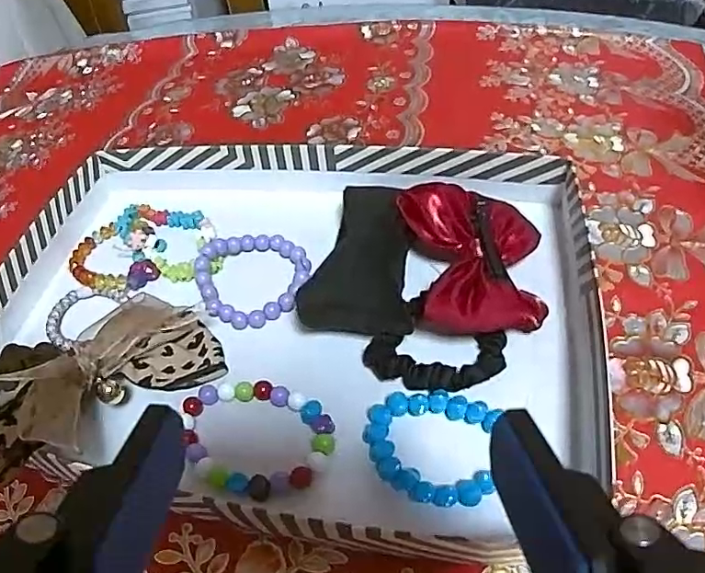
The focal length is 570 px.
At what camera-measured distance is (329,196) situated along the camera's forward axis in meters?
0.360

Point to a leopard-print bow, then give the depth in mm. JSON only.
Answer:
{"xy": [165, 353], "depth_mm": 276}

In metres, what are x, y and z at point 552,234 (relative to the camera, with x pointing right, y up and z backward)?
(0.119, 0.030, -0.318)

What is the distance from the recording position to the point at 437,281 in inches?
10.39

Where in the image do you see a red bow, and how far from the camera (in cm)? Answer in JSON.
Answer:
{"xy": [469, 239], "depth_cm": 29.1}

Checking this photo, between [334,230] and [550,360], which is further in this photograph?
[334,230]

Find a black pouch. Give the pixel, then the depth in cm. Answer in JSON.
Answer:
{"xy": [358, 257], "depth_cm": 28.1}

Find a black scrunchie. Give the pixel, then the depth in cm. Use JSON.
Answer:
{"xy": [432, 374], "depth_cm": 25.2}

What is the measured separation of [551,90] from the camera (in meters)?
0.441

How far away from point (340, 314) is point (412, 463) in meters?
0.078

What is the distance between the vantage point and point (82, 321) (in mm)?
307

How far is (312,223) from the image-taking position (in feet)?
1.127

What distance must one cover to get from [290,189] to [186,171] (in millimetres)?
76

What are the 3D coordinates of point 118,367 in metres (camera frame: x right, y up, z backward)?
(-0.113, -0.040, -0.255)

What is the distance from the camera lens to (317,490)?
0.747 feet

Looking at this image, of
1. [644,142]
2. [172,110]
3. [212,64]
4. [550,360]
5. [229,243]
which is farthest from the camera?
[212,64]

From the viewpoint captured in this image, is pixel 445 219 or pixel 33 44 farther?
pixel 33 44

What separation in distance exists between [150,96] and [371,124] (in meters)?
0.243

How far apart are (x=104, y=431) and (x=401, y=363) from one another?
0.491ft

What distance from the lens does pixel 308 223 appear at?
344 millimetres

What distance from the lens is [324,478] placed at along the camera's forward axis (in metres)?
0.232
